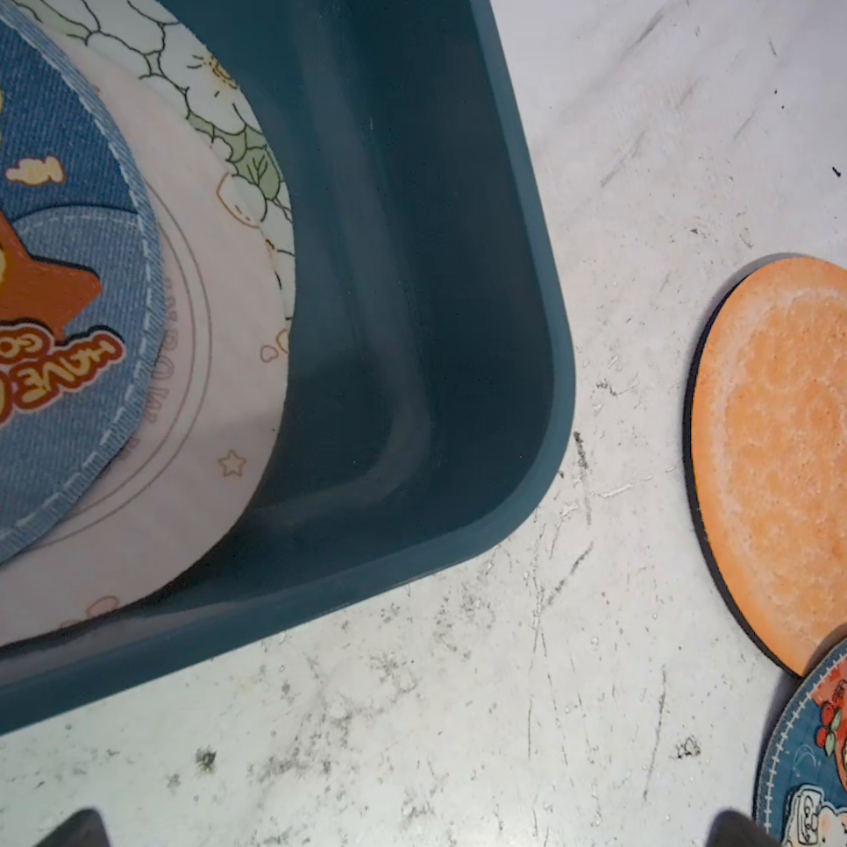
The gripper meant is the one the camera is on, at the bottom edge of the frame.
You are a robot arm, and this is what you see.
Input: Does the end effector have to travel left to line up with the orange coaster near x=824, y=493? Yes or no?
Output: No
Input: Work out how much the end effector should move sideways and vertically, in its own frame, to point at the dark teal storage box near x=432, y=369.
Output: You'd move 0.5 centimetres right and 3.4 centimetres up.
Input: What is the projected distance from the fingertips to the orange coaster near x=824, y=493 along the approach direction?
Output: Roughly 21.3 centimetres ahead of the tips.
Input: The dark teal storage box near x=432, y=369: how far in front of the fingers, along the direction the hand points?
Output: Around 14.9 centimetres forward.
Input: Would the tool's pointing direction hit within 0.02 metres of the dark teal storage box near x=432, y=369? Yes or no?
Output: No
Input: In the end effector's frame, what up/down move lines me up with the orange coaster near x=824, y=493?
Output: Move the gripper 4.2 centimetres down.
